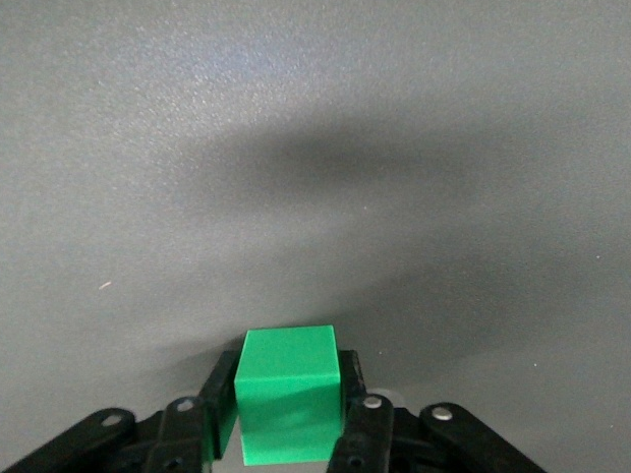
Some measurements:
<question>Estimate how far from the lens the green cube seen at (289, 395) is. A rough figure will do.</question>
<answer>around 5 in</answer>
<question>Tell me the distance from the camera to the point at (156, 243). A rough figure will do.</question>
<answer>around 6 in</answer>
<question>Is the point at (557, 371) farther from the camera than the point at (319, 57)? (Y/N)</question>
<answer>Y</answer>
<question>What's the camera's distance to the point at (330, 381)? A rough figure will do.</question>
<answer>around 5 in</answer>
<question>Let me know the depth of the point at (266, 420). A rough figure will do.</question>
<answer>around 5 in</answer>
<question>What's the camera's distance to the point at (288, 251)? A rough figure will do.</question>
<answer>around 6 in</answer>
